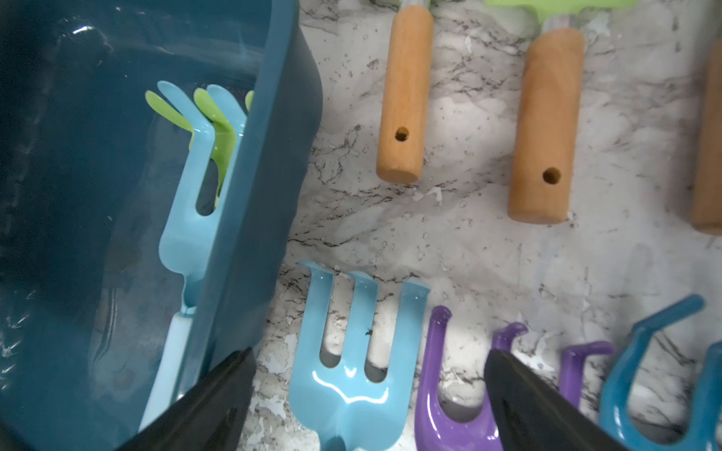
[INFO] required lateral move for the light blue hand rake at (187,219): Left.
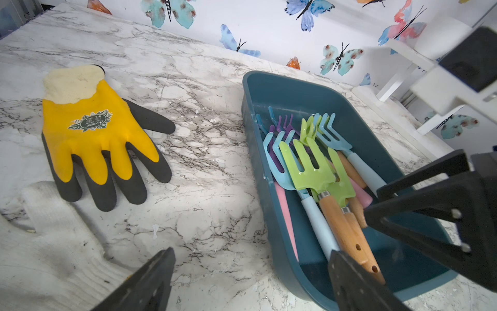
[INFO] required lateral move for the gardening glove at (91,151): Left.
